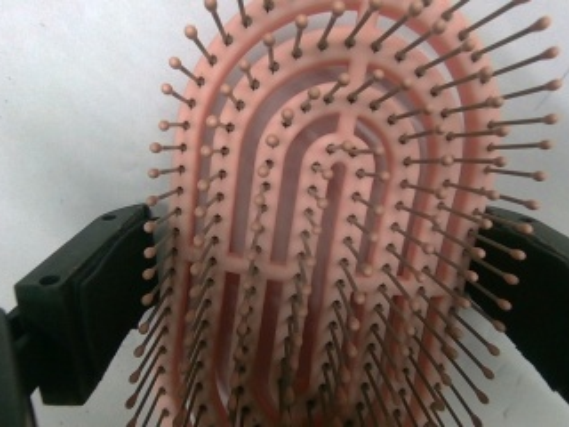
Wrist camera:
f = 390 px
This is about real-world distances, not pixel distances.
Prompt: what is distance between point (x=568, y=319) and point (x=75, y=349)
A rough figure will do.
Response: 8 centimeters

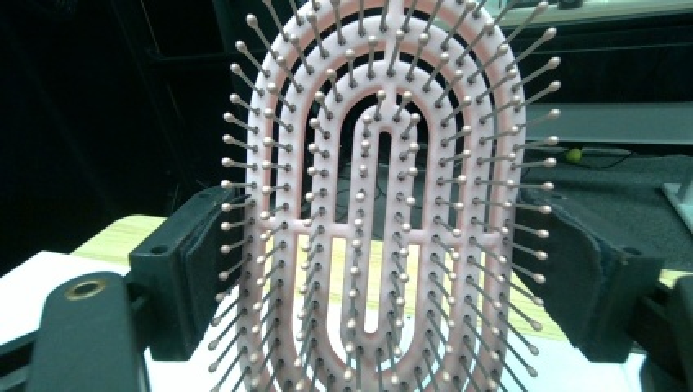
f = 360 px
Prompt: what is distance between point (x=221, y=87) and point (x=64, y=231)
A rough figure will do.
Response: 64 centimeters

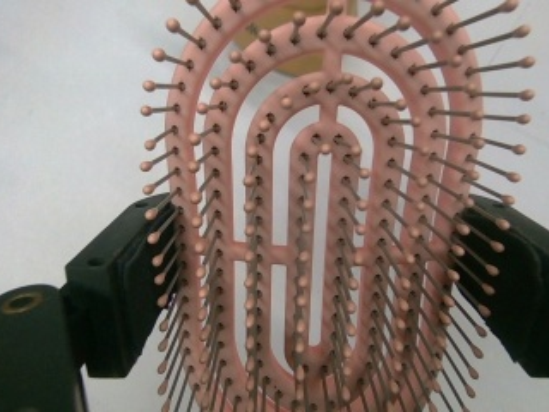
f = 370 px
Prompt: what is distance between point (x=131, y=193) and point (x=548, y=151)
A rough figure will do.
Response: 25 centimeters

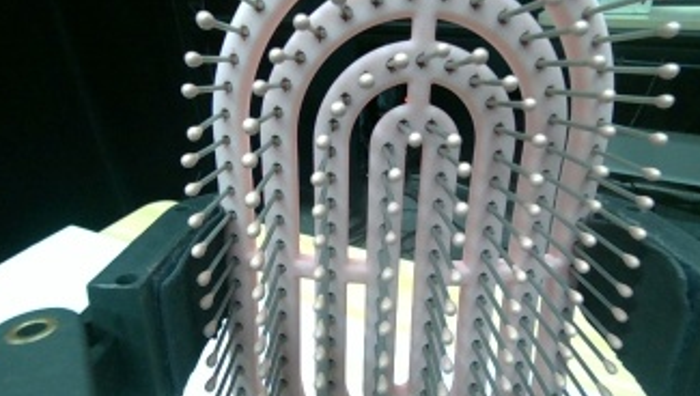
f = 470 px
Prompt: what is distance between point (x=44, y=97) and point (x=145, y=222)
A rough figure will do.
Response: 80 centimeters

